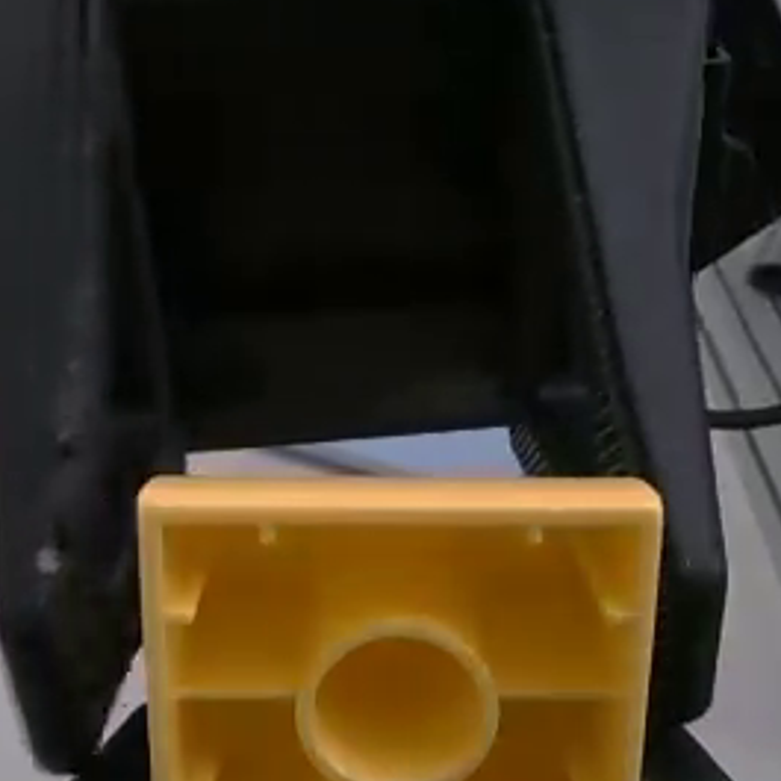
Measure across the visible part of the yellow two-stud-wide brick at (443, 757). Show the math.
Physical size ≈ 3.2 cm
Opposite edges: (154, 757), (638, 757)
Size in pixels = 638 − 154 = 484 px
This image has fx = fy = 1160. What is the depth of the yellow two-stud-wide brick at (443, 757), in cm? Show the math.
Depth = focal length × physical size ÷ size in pixels = 1160 × 3.2 ÷ 484 = 7.7 cm
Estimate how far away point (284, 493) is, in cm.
7.2
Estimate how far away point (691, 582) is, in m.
0.077
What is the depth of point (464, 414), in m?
0.155
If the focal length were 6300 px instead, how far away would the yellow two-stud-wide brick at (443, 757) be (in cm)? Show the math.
Depth = focal length × physical size ÷ size in pixels = 6300 × 3.2 ÷ 484 = 41.7 cm
